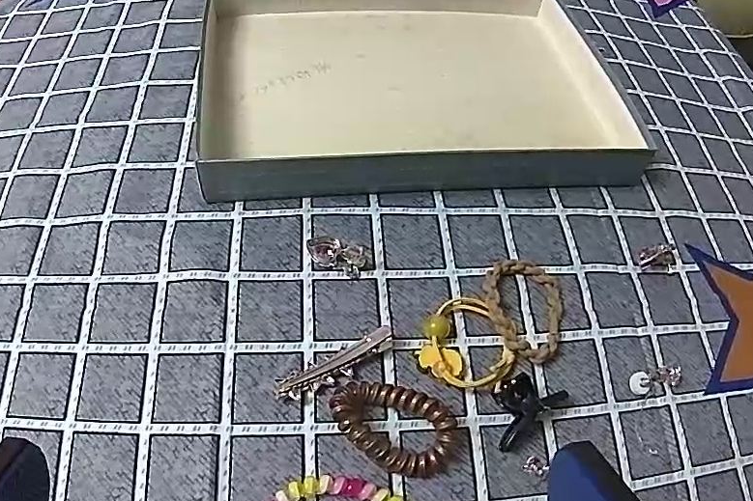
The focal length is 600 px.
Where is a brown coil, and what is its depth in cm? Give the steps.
Position in the image: (355, 398)
Edge pixels: (381, 465), (407, 388)
Size in the image = sqrt((407 - 381)^2 + (465 - 388)^2) = 81 px
Physical size ≈ 3.7 cm
Distance from the camera = focal length * physical size / size in the image = 600 * 3.7 / 81 = 27.4 cm
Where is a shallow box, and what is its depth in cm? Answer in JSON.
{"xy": [333, 84], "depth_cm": 41.5}
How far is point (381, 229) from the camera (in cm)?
34.0
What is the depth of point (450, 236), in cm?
33.8
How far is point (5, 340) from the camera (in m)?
0.30
